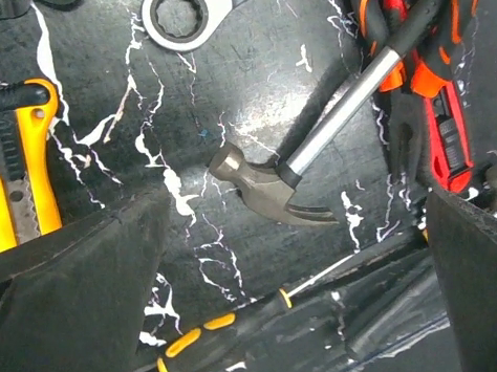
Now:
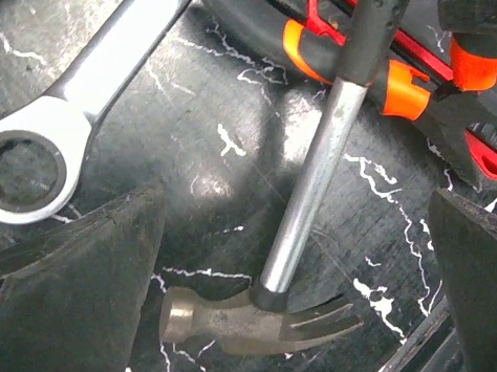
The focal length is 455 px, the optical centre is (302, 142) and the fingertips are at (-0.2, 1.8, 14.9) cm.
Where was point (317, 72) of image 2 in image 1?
[375, 38]
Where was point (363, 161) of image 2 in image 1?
[382, 113]
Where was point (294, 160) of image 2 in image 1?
[338, 91]
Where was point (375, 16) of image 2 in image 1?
[422, 17]
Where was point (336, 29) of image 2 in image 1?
[405, 13]
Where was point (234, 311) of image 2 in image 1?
[263, 175]
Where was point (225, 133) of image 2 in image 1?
[305, 52]
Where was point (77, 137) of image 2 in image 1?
[221, 9]
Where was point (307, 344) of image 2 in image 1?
[296, 220]
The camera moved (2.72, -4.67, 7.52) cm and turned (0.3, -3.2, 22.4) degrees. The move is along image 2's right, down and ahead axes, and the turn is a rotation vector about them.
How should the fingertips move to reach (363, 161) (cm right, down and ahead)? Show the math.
Match in image 1: (382, 113)
Lens distortion: small
With the camera's turn undone = (382, 113) rotated by (-0.3, 3.2, -22.4) degrees = (391, 82)
Disparity in y = 82 − 161 = -79 px
Pixels from centre = 82 − 142 = -60 px
Depth = (focal length × move down − pixels from centre × move ahead) / disparity = (455 × (-4.67) − (-60) × 7.52) / (-79) = (-2124.85 − (-451.2)) / (-79) = -1673.65 / (-79) = 21.2 cm
Right of the camera = (x − centre x) × depth / focal length = (363 − 302) × 21.2 / 455 = 2.8 cm
Down from the camera = (y − centre y) × depth / focal length = (161 − 142) × 21.2 / 455 = 0.9 cm
From the fingertips = (right, down, depth) − fingertips = (2.8, 0.9, 21.2) − (-0.2, 1.8, 14.9) = (3.0, -0.9, 6.3) cm
Would closing now pinch that exact spot? no
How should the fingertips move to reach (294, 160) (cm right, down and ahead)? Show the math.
Match in image 1: (338, 91)
Lens distortion: small
With the camera's turn undone = (338, 91) rotated by (-0.3, 3.2, -22.4) degrees = (341, 78)
Disparity in y = 78 − 160 = -82 px
Pixels from centre = 78 − 142 = -64 px
Depth = (focal length × move down − pixels from centre × move ahead) / disparity = (455 × (-4.67) − (-64) × 7.52) / (-82) = (-2124.85 − (-481.28)) / (-82) = -1643.57 / (-82) = 20.0 cm
Right of the camera = (x − centre x) × depth / focal length = (294 − 302) × 20.0 / 455 = -0.4 cm
Down from the camera = (y − centre y) × depth / focal length = (160 − 142) × 20.0 / 455 = 0.8 cm
From the fingertips = (right, down, depth) − fingertips = (-0.4, 0.8, 20.0) − (-0.2, 1.8, 14.9) = (-0.2, -1.0, 5.1) cm
Would closing now pinch that exact spot? no
